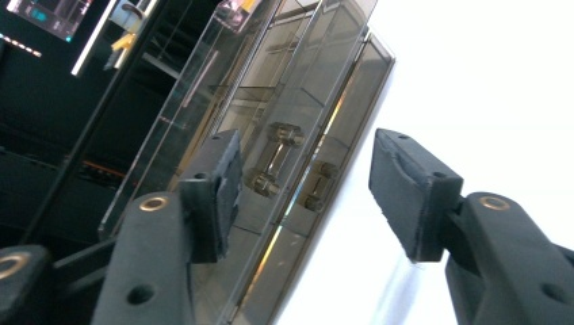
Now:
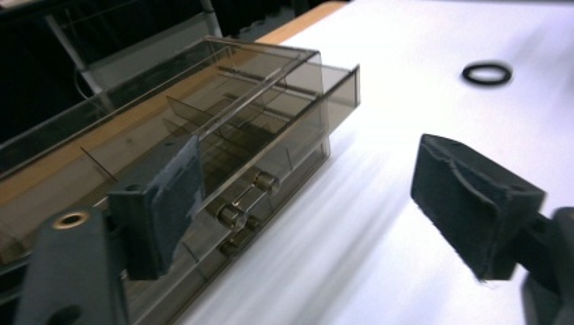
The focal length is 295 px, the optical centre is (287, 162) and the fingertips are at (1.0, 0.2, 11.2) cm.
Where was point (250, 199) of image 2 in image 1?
[280, 159]
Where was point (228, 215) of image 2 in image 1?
[259, 187]
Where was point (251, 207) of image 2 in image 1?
[280, 169]
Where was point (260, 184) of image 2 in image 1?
[284, 140]
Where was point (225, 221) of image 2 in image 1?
[259, 192]
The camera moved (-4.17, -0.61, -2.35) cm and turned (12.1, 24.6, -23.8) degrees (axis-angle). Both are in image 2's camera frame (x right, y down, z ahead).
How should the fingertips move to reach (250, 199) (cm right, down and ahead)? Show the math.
Same point in image 1: (280, 159)
Lens distortion: small
Without the rotation = (280, 159) rotated by (-12.1, -24.6, 23.8) degrees = (134, 193)
Parallax in x = 134 − 250 = -116 px
Pixels from centre = 134 − 287 = -153 px
Depth = (focal length × move right − pixels from centre × move ahead) / parallax = (295 × (-4.17) − (-153) × (-2.35)) / (-116) = (-1230.15 − 359.55) / (-116) = -1589.7 / (-116) = 13.7 cm
Right of the camera = (x − centre x) × depth / focal length = (250 − 287) × 13.7 / 295 = -1.7 cm
Down from the camera = (y − centre y) × depth / focal length = (199 − 162) × 13.7 / 295 = 1.7 cm
Offset = (right, down, depth) − fingertips = (-1.7, 1.7, 13.7) − (1.0, 0.2, 11.2) = (-2.7, 1.5, 2.5) cm
Is that point where the fingertips would close? no
